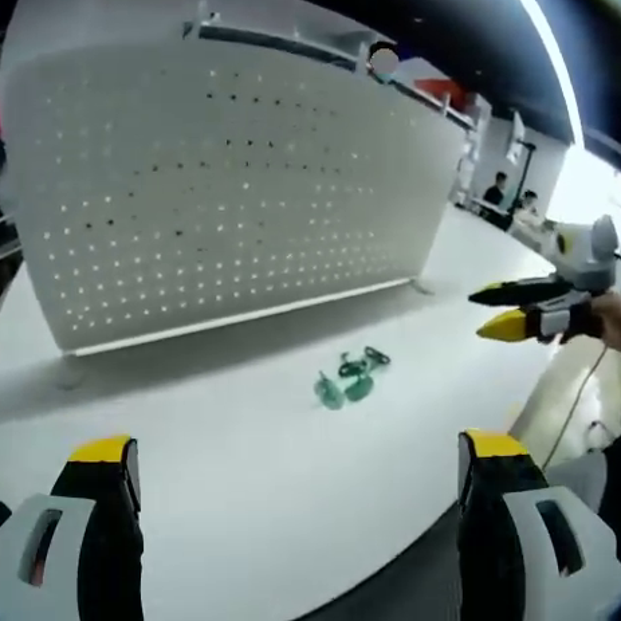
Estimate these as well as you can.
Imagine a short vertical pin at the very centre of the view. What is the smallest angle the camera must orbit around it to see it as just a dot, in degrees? 53
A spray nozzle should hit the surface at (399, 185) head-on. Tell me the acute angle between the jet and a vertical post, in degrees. 90
